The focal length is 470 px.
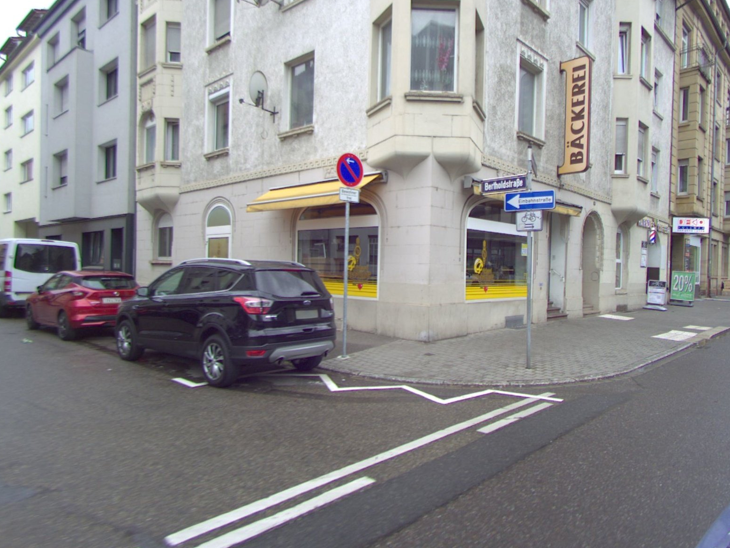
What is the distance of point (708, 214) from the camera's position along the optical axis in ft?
71.4

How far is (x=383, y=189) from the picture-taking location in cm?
1000

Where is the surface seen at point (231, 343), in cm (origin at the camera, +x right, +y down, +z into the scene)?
(-175, 87, 616)

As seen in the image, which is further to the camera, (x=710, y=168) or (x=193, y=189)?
(x=710, y=168)

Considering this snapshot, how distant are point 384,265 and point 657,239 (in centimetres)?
1397

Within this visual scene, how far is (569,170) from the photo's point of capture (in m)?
12.6

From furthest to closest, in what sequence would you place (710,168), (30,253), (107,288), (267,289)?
(710,168), (30,253), (107,288), (267,289)

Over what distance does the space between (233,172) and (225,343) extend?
876 centimetres

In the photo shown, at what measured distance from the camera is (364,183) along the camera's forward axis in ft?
30.9

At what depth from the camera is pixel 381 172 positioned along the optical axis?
32.3 ft

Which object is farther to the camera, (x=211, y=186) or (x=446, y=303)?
(x=211, y=186)

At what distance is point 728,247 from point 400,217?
1215 inches

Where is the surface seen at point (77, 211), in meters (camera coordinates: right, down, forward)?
(-12.64, -2.64, 20.72)

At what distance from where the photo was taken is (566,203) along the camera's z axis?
12414 mm

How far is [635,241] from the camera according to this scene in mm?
17209

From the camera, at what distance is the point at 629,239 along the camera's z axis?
17022mm

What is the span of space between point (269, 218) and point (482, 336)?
6.43m

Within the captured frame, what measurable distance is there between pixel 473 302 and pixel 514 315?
181cm

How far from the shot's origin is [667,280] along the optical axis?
20240 mm

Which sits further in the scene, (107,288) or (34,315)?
(34,315)

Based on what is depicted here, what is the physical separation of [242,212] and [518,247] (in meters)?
7.81

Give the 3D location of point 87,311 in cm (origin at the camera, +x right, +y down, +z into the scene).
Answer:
(-583, 75, 991)

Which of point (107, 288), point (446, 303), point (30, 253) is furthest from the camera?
point (30, 253)
